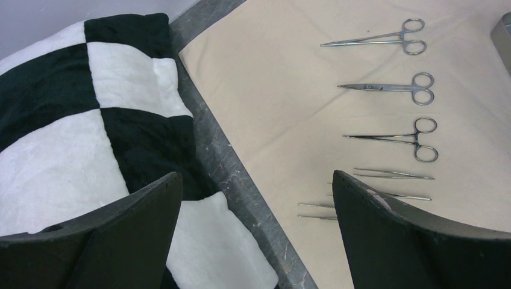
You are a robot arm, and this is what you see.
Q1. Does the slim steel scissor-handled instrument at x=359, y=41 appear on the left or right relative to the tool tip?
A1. Right

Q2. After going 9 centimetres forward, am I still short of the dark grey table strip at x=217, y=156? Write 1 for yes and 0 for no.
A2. 1

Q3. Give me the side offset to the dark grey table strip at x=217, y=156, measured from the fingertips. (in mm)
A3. Left by 70 millimetres

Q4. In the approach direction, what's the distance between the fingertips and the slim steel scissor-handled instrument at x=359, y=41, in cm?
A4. 32.9 centimetres

